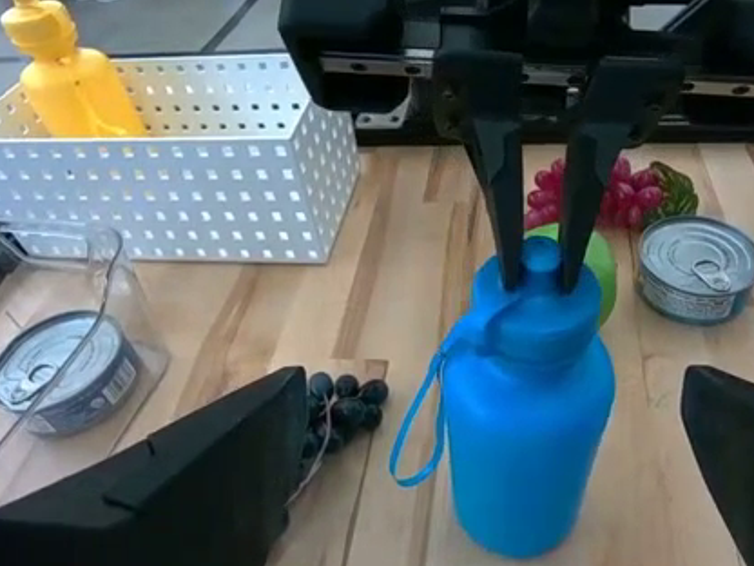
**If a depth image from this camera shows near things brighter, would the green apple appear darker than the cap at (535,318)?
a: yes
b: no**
a

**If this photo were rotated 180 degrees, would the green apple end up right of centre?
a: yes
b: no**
b

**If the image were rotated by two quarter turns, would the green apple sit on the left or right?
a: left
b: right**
a

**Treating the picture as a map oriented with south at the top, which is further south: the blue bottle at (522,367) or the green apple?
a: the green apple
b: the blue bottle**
a

